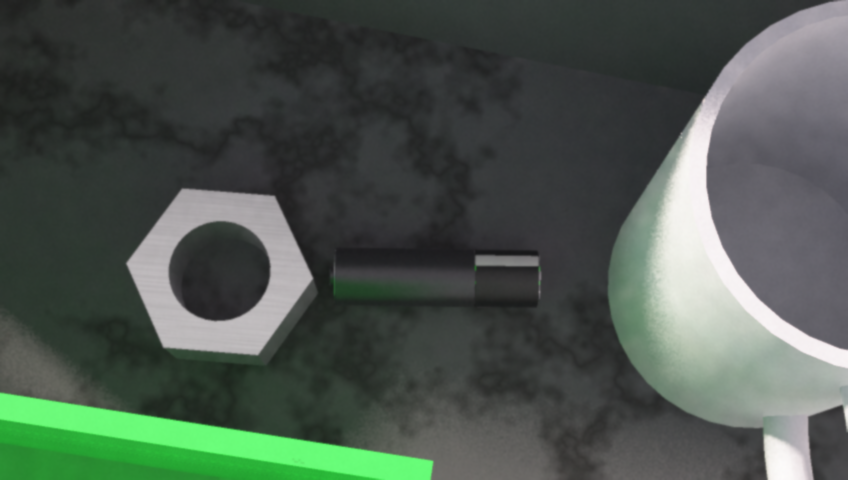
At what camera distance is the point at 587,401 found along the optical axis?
14.34 inches

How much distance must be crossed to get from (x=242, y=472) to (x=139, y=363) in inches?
2.81

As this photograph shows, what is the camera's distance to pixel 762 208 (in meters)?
0.371

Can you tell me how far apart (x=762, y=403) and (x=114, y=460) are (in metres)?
0.153

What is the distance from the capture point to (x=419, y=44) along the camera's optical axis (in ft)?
1.257

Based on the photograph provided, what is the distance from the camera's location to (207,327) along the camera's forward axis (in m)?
0.346

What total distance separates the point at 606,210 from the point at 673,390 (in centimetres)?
5.1

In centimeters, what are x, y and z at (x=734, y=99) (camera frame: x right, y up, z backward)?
(6.4, 2.9, -30.3)

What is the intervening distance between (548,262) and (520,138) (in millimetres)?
33

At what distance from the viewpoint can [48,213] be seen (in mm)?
373

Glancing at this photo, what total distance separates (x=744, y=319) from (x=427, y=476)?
6.6 cm

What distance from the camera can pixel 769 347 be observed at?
0.876 ft

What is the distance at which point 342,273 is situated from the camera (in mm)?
356

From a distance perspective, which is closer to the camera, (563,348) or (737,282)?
(737,282)

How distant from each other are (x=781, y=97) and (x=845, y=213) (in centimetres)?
6.4

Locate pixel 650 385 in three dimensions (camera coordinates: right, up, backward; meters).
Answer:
(0.056, -0.036, -0.365)

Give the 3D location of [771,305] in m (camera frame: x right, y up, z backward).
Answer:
(0.086, -0.016, -0.366)

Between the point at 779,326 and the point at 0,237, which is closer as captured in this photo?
the point at 779,326

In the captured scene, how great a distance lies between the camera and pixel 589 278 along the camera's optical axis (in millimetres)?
371

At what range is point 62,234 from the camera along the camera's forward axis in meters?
0.372

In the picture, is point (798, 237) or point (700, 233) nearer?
point (700, 233)
